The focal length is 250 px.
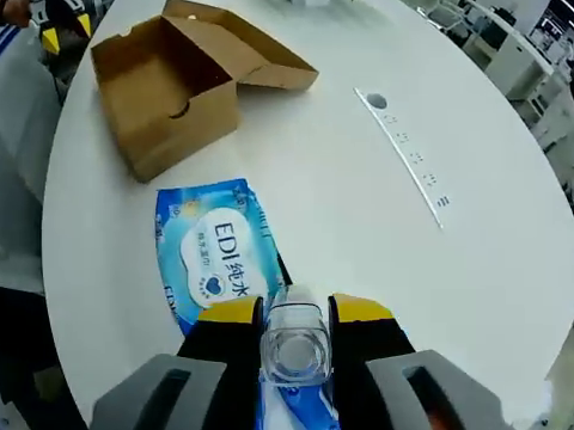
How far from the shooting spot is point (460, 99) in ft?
1.464

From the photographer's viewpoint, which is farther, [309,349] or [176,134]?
[176,134]

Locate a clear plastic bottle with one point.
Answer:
(294,343)

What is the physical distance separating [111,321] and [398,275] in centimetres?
35.1

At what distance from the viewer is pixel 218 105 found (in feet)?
0.886

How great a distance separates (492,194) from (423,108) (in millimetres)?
215

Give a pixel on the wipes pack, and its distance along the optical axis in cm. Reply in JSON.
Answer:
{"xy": [215, 257], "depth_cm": 22.9}

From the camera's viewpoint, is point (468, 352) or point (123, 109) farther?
point (123, 109)

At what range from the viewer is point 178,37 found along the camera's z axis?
0.315 meters

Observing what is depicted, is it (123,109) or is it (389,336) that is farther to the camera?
(123,109)

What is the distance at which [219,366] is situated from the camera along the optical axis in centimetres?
6.1

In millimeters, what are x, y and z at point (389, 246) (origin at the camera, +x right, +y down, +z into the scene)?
(127, 42, 297)

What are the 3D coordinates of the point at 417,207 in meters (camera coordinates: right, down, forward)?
(0.184, -0.007, 0.323)

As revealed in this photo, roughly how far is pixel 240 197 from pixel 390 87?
1.228 feet

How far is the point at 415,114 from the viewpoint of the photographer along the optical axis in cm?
39.7

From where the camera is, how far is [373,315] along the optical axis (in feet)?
0.287

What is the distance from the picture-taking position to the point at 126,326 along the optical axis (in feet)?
0.742

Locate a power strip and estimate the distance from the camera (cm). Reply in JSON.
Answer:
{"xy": [402, 151], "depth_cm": 35.7}

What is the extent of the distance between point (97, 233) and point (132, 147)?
0.425 ft

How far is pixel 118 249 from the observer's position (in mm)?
257
